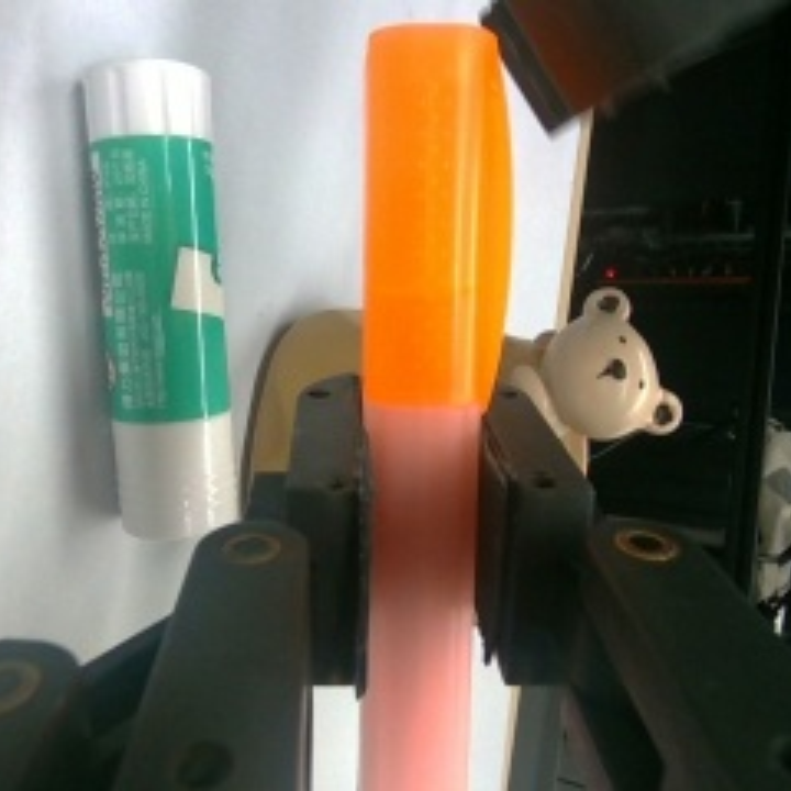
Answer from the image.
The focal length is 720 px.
Would a block dropped immediately to the image-right of the green glue stick at (143, 93) crowd the space between the green glue stick at (143, 93) and the orange highlighter at (436, 100)?
1: no 2: yes
Answer:
2
In the picture, is moving to the green glue stick at (143, 93) from the centre a move towards or away from the right edge?
1: away from 2: towards
Answer:
1
If a depth map placed the green glue stick at (143, 93) at the distance where the orange highlighter at (436, 100) really is, would the mapped distance for the green glue stick at (143, 93) be too high or too low?
1: too low 2: too high
Answer:
1
